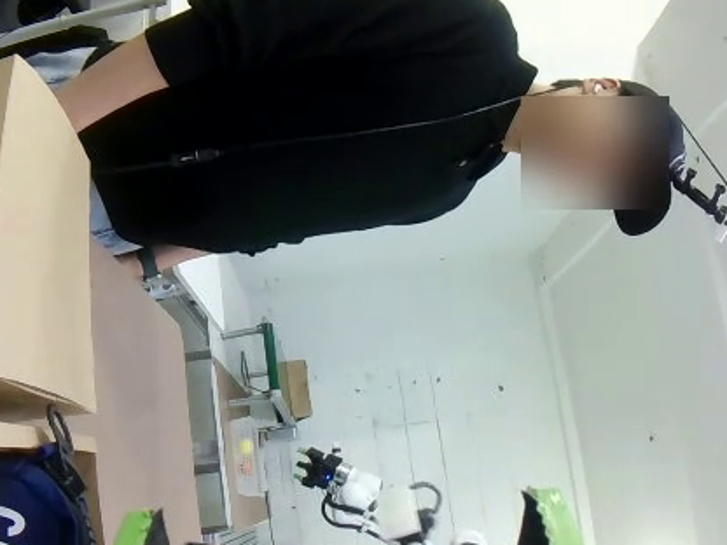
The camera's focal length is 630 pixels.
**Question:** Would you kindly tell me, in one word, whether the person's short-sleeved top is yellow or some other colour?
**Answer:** Black

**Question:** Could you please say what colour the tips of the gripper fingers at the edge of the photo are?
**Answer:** The tips of the gripper fingers are green.

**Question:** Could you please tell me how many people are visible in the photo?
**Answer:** Just one person

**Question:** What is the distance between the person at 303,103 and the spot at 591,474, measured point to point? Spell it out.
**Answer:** Eleven feet

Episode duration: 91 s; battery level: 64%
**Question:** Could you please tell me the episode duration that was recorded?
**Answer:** The recorded episode duration is 91 s.

